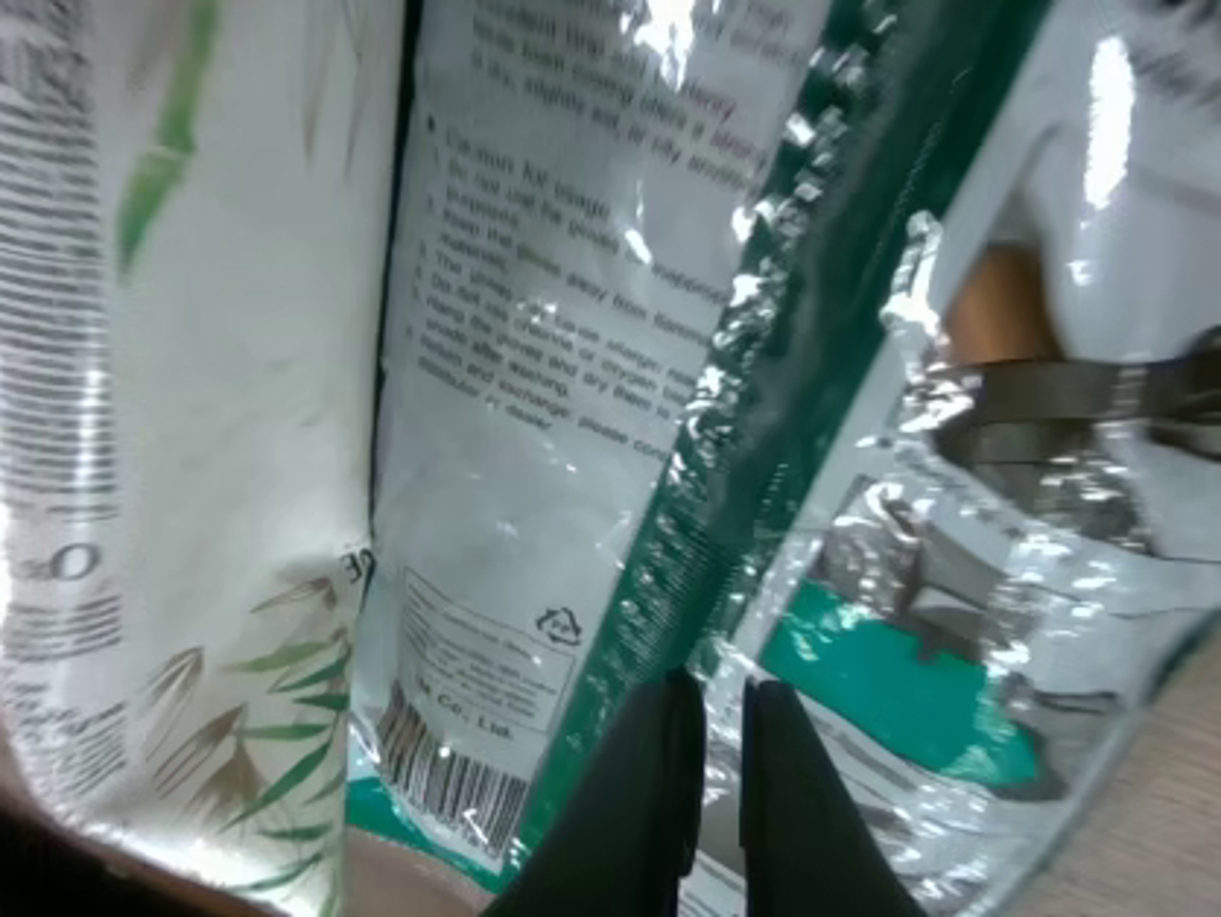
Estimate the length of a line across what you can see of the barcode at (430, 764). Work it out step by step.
Physical size: about 3.4 cm
Endpoints: (380, 727), (516, 828)
Apparent size = sqrt((516 - 380)^2 + (828 - 727)^2) = 169 px
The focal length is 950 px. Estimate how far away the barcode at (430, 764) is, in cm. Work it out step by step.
Depth = focal length * physical size / apparent size = 950 * 3.4 / 169 = 19.1 cm
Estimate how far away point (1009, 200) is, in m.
0.097
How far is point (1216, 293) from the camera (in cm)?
9.6
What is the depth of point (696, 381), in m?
0.125
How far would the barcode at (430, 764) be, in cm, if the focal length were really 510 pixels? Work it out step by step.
Depth = focal length * physical size / apparent size = 510 * 3.4 / 169 = 10.3 cm
